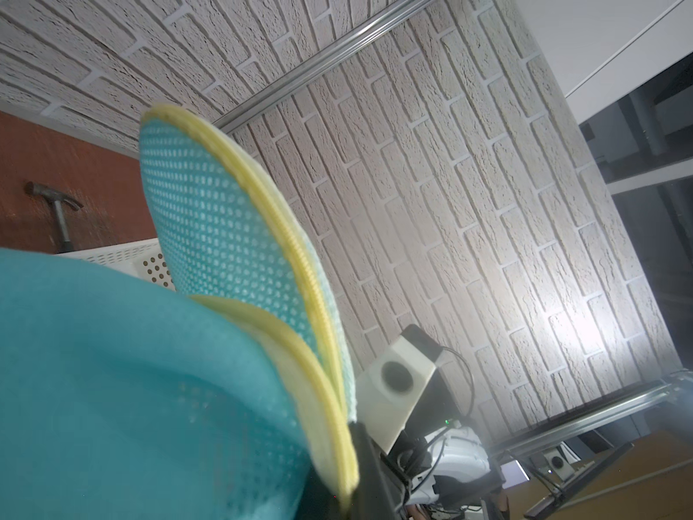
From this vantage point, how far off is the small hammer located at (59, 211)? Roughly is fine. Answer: 17 in
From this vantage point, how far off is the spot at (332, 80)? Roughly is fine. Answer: 29 in
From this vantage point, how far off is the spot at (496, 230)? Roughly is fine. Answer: 28 in
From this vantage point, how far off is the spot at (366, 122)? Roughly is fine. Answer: 29 in
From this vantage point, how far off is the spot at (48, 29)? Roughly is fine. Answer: 16 in
